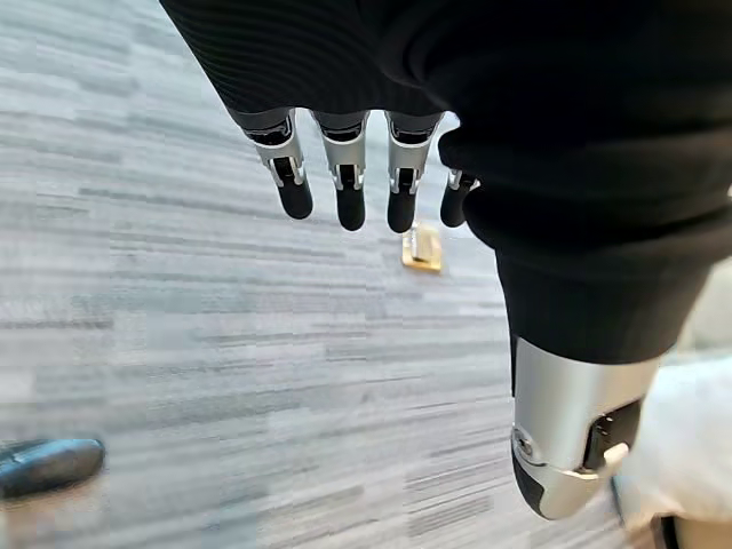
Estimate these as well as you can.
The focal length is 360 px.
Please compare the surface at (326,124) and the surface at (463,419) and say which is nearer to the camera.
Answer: The surface at (326,124).
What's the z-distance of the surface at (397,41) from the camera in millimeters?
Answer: 57 millimetres.
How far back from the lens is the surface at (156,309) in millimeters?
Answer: 559 millimetres.
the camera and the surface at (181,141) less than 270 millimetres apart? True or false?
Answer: False.
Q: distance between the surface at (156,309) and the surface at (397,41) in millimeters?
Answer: 611 millimetres.
